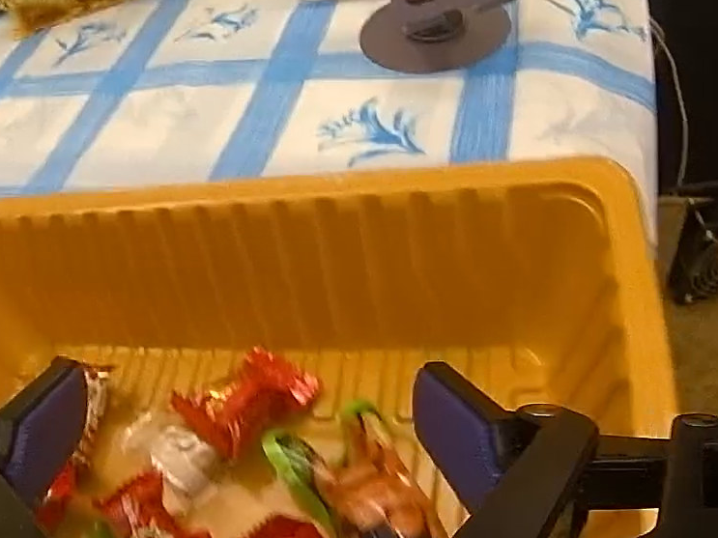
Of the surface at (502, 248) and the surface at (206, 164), the surface at (206, 164) is lower.
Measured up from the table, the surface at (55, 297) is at 2.7 cm.
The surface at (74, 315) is 1.8 cm above the table.
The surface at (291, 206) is 6.3 cm above the table.
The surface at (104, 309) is 2.2 cm above the table.
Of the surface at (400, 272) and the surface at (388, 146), the surface at (388, 146) is lower.
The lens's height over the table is 22.9 cm.
